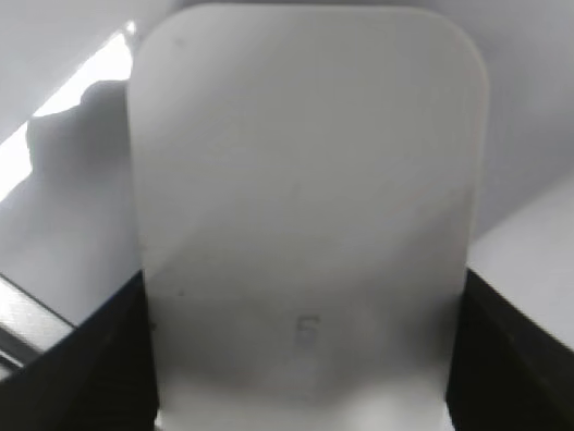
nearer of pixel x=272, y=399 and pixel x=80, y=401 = Pixel x=80, y=401
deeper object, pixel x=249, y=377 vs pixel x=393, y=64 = Pixel x=249, y=377
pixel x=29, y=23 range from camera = 11.6 cm
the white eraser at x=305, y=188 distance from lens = 9.2 cm
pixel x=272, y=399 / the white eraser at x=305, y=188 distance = 4.6 cm
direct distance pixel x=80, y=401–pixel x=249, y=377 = 4.2 cm
